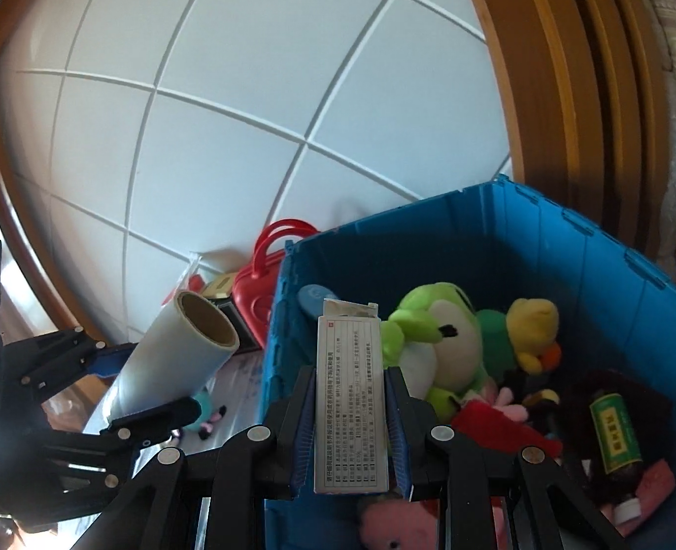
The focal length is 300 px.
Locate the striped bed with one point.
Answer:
(238, 379)

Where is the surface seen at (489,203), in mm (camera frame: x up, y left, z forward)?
(134, -273, 494)

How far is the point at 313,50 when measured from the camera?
0.52 meters

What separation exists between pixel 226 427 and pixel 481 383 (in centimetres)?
54.5

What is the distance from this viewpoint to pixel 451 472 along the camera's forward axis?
59 mm

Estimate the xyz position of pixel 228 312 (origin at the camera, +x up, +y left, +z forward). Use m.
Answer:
(-0.092, 0.275, 0.722)

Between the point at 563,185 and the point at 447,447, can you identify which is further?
the point at 563,185

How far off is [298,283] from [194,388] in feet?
0.93

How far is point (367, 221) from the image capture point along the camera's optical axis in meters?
0.51

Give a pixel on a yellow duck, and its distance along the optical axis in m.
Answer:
(534, 324), 0.346 m

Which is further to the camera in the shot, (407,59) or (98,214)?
(98,214)

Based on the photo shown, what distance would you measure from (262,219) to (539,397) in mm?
682

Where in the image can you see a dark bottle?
(616, 441)

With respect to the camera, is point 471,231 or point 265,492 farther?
point 471,231

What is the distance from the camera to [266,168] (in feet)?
2.18

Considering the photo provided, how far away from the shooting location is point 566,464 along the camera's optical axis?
6.73 inches

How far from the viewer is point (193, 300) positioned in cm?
15.5

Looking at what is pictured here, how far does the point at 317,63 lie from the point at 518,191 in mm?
472

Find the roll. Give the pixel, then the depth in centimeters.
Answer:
(170, 353), 13.1 centimeters

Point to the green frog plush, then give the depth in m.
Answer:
[435,339], 0.251 m

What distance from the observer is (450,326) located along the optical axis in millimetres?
278

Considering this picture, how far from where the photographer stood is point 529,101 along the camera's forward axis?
0.43 metres

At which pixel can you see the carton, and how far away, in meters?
(349,403), 0.106 meters
